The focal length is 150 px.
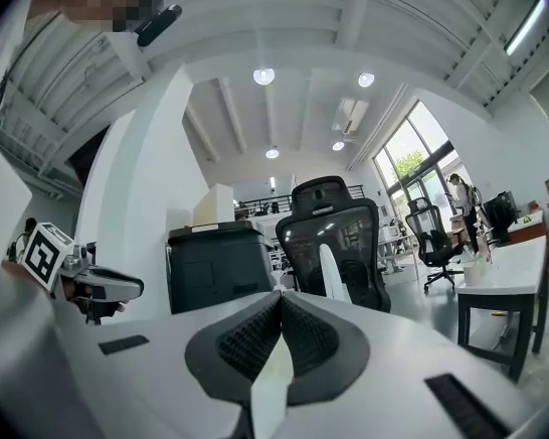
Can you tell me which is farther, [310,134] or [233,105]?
[310,134]

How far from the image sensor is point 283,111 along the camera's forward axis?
5.016 meters

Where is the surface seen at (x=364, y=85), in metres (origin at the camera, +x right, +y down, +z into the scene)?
(2.542, -3.850, 3.031)

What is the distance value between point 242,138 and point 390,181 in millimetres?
6669

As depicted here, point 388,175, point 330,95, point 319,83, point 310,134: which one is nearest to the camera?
point 319,83

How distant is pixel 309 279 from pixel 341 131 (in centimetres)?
688.1

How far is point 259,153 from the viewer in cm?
707.9

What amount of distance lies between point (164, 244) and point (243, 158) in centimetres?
720.8

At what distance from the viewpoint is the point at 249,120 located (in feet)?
17.892

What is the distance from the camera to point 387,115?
3.748m

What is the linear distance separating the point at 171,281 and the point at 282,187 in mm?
6743

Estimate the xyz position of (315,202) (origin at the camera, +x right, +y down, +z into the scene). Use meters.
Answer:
(0.195, -0.079, 0.708)

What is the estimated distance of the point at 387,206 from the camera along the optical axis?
5226 millimetres

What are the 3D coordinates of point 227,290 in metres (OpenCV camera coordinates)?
(-0.221, 0.334, 0.668)

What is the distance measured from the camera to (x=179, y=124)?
2.787ft

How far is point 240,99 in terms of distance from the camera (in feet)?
14.762

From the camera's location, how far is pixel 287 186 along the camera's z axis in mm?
7085

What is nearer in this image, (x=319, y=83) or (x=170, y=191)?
(x=170, y=191)

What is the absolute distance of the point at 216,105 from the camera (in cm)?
458.3

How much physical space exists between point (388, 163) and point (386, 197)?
143.9 centimetres

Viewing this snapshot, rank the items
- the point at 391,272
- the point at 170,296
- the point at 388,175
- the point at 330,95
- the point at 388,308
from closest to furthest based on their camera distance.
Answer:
the point at 388,308 < the point at 170,296 < the point at 391,272 < the point at 330,95 < the point at 388,175

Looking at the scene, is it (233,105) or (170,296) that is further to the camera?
(233,105)

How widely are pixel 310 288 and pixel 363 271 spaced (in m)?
0.293
